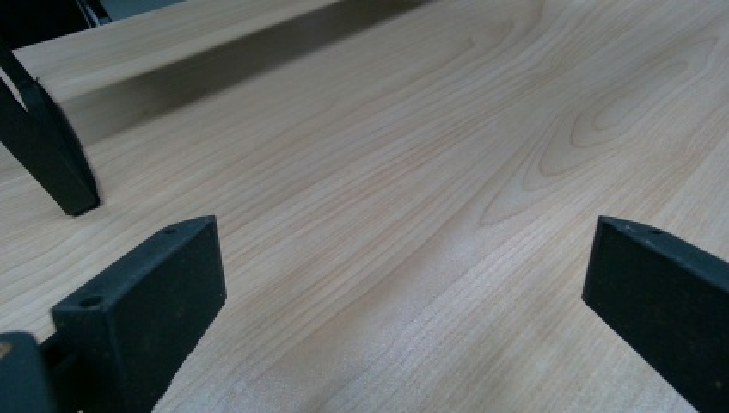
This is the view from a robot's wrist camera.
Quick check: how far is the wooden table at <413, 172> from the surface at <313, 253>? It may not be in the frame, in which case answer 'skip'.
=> 46 mm
